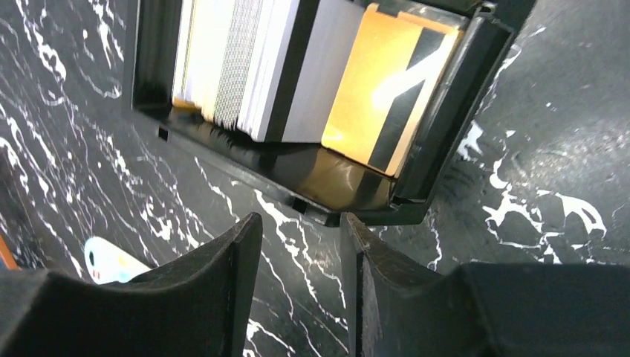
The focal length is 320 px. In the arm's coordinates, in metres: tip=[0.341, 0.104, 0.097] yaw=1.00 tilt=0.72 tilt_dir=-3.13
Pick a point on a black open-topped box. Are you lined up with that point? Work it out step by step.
Black open-topped box: pixel (304, 176)
Spot straight below the gripper: (306, 213)
Error right in the image: about -0.010 m
Error up in the image: about 0.012 m
Image right, in the arm's axes = (cos(yaw), sin(yaw)) = (cos(1.00), sin(1.00)) = (0.540, 0.841)
Image up, in the arm's axes = (-sin(yaw), cos(yaw)) = (-0.841, 0.540)
Move = error right * image right + error up * image up = -0.010 * (0.540, 0.841) + 0.012 * (-0.841, 0.540) = (-0.015, -0.002) m
New position = tip + move = (0.341, 0.104) + (-0.015, -0.002) = (0.326, 0.102) m
Distance to move = sqrt((-0.015)^2 + (-0.002)^2) = 0.015 m
Lined up (within 0.02 m)? 0.015 < 0.02, so yes
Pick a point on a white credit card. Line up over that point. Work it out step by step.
White credit card: pixel (112, 265)
Spot straight below the gripper: (306, 213)
Error right in the image: about -0.291 m
Error up in the image: about -0.141 m
Image right, in the arm's axes = (cos(yaw), sin(yaw)) = (cos(1.00), sin(1.00)) = (0.540, 0.841)
Image up, in the arm's axes = (-sin(yaw), cos(yaw)) = (-0.841, 0.540)
Move = error right * image right + error up * image up = -0.291 * (0.540, 0.841) + (-0.141) * (-0.841, 0.540) = (-0.039, -0.321) m
New position = tip + move = (0.341, 0.104) + (-0.039, -0.321) = (0.302, -0.217) m
Distance to move = sqrt((-0.039)^2 + (-0.321)^2) = 0.323 m
Lined up before moving (within 0.02 m)? 0.323 >= 0.02, so no
